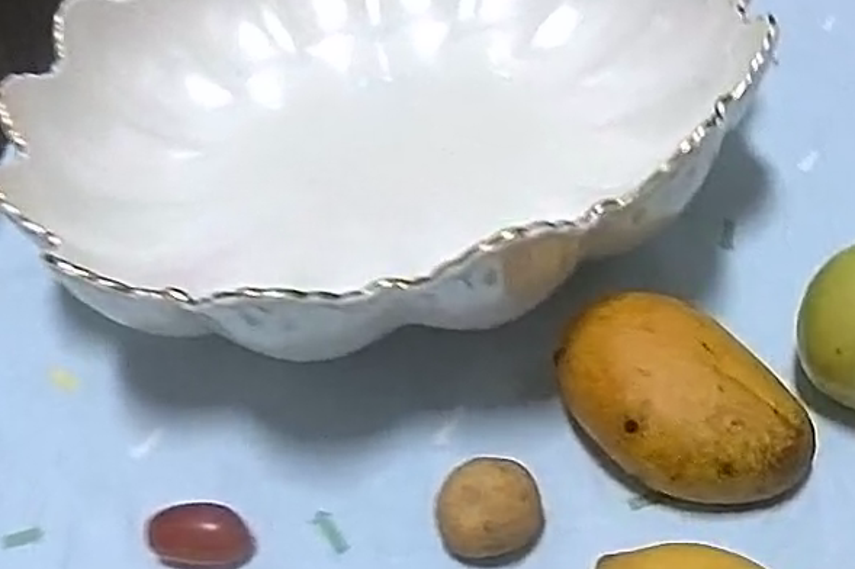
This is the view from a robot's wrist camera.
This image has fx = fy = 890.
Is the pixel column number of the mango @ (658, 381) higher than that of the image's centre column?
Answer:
yes
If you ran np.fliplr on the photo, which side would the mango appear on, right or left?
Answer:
left
